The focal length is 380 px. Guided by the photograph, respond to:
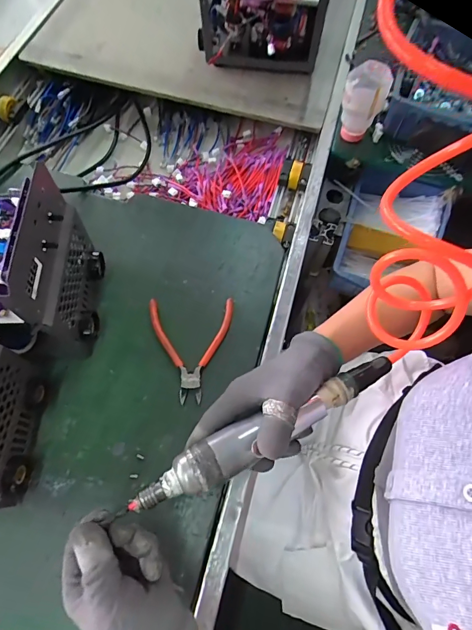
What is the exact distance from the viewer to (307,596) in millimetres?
488

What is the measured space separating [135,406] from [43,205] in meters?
0.25

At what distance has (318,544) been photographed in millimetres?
492

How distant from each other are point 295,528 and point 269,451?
0.27 metres

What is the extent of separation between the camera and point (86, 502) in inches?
17.10

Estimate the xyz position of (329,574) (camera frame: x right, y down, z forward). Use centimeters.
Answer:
(11.7, 32.6, 48.0)

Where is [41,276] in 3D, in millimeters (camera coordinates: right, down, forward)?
(-194, -38, 381)

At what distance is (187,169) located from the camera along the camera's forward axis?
28.08 inches

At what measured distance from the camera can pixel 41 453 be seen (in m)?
0.45

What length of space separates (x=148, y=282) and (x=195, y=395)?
0.568 ft

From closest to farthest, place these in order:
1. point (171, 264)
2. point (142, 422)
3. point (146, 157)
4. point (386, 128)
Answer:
point (142, 422) < point (171, 264) < point (386, 128) < point (146, 157)

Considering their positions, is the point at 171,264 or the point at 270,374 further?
the point at 171,264

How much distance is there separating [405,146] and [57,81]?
665 millimetres

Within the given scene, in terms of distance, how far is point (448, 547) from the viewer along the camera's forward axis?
0.25m

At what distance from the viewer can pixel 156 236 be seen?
0.56 meters

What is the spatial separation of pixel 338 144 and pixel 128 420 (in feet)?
1.83

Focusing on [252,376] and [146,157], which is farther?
[146,157]

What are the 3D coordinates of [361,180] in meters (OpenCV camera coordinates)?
(0.221, -0.236, 0.671)

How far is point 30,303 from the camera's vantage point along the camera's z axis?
14.30 inches

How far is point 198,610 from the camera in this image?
1.298 ft

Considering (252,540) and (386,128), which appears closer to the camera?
(252,540)

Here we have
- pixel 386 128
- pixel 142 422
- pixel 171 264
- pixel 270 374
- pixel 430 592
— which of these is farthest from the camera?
pixel 386 128

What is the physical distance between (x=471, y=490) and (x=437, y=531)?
0.04 m
